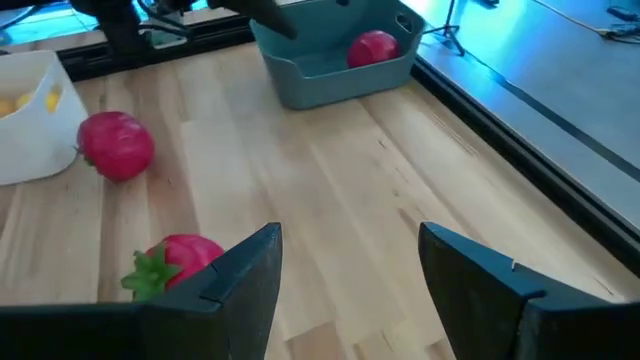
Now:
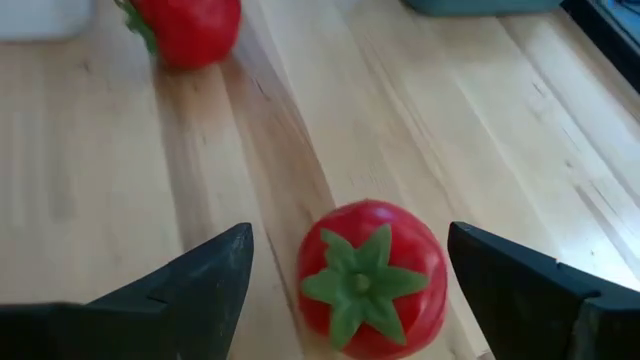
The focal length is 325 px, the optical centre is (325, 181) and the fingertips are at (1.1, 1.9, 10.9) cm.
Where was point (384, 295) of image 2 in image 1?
[163, 281]
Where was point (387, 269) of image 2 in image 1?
[164, 266]
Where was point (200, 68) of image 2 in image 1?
[129, 177]
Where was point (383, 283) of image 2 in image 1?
[163, 274]
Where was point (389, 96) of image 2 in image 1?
[257, 170]
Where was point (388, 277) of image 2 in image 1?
[165, 270]
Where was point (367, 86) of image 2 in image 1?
[242, 166]
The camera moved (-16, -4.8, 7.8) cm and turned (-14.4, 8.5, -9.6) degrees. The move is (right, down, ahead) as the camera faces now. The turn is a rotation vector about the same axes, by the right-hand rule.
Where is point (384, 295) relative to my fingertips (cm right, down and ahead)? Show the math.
Same point in image 1: (163, 281)
Lens distortion: small
With the camera's turn undone = (163, 281) rotated by (14.4, -8.5, 9.6) degrees = (96, 168)
Parallax in x = 96 - 384 = -288 px
Pixels from centre = 96 - 325 = -229 px
Depth = (focal length · move right - pixels from centre · move ahead) / parallax = (325 · (-16) - (-229) · 7.8) / (-288) = (-5200 - (-1786.2)) / (-288) = -3413.8 / (-288) = 11.9 cm
Right of the camera = (x - centre x) · depth / focal length = (384 - 325) · 11.9 / 325 = 2.2 cm
Down from the camera = (y - centre y) · depth / focal length = (295 - 181) · 11.9 / 325 = 4.2 cm
From the fingertips = (right, down, depth) - fingertips = (2.2, 4.2, 11.9) - (1.1, 1.9, 10.9) = (1.1, 2.3, 1.0) cm
Would closing now pinch that exact spot? no
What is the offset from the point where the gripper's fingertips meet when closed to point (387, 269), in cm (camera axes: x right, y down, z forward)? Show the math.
Same point in image 1: (164, 266)
Lens distortion: small
With the camera's turn undone = (164, 266) rotated by (14.4, -8.5, 9.6) degrees = (98, 153)
Parallax in x = 98 - 387 = -289 px
Pixels from centre = 98 - 325 = -227 px
Depth = (focal length · move right - pixels from centre · move ahead) / parallax = (325 · (-16) - (-227) · 7.8) / (-289) = (-5200 - (-1770.6)) / (-289) = -3429.4 / (-289) = 11.9 cm
Right of the camera = (x - centre x) · depth / focal length = (387 - 325) · 11.9 / 325 = 2.3 cm
Down from the camera = (y - centre y) · depth / focal length = (269 - 181) · 11.9 / 325 = 3.2 cm
From the fingertips = (right, down, depth) - fingertips = (2.3, 3.2, 11.9) - (1.1, 1.9, 10.9) = (1.2, 1.3, 1.0) cm
Would closing now pinch that exact spot? maybe
